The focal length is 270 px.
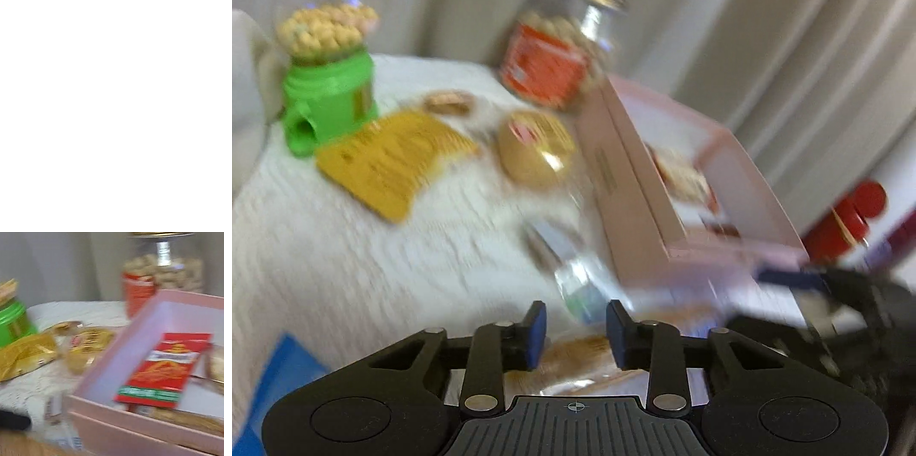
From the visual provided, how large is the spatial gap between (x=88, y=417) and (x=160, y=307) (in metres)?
0.188

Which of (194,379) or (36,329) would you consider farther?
(36,329)

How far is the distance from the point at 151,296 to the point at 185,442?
9.44 inches

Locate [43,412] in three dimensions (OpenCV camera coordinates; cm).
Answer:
(-7.4, 7.2, 27.9)

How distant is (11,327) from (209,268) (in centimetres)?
31.5

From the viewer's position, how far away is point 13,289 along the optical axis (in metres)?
0.388

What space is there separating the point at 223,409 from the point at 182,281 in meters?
0.191

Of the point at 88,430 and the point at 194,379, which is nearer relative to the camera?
the point at 88,430

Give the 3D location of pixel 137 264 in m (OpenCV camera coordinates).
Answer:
(0.034, -0.113, 0.373)

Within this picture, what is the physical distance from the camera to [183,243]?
358mm

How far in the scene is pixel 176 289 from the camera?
358mm

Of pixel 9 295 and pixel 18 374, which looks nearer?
pixel 18 374

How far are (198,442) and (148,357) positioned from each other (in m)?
0.163

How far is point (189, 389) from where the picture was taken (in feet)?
0.873

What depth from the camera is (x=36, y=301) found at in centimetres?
55.4

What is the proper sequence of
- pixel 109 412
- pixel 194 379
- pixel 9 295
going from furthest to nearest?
pixel 9 295, pixel 194 379, pixel 109 412

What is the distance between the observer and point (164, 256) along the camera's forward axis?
1.180ft

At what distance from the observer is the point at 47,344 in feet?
1.165

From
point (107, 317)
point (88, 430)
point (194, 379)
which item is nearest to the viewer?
point (88, 430)

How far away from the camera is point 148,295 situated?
367 millimetres

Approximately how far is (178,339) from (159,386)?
96mm

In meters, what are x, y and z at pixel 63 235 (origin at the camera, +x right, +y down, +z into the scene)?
(-0.092, -0.205, 0.475)

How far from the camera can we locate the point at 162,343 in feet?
1.108
